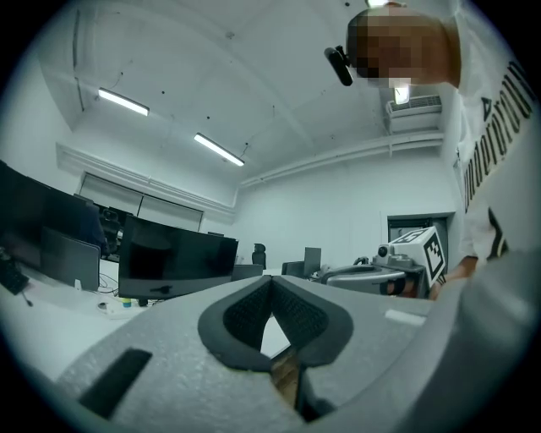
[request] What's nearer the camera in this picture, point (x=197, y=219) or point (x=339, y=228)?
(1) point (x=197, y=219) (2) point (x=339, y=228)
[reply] (2)
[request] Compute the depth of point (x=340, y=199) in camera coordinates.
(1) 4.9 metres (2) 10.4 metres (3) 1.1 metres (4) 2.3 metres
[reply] (4)
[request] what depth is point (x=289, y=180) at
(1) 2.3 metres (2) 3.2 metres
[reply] (2)
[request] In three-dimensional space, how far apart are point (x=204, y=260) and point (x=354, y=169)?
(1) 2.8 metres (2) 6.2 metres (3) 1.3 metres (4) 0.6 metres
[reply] (1)
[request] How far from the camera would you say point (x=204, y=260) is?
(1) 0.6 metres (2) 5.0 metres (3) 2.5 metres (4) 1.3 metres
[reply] (1)
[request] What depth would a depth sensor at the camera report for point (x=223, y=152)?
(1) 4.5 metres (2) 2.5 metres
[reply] (2)
